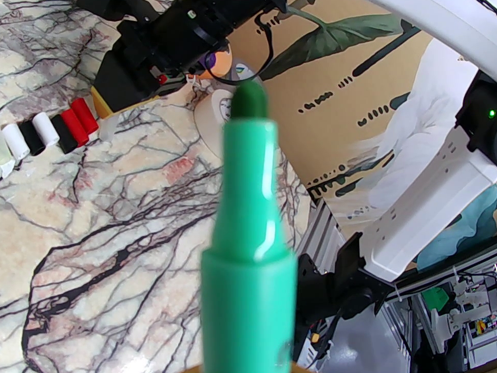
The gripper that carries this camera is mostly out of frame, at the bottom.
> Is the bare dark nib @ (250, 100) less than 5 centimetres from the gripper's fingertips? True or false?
False
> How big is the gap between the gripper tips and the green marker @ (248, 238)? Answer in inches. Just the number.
2.4
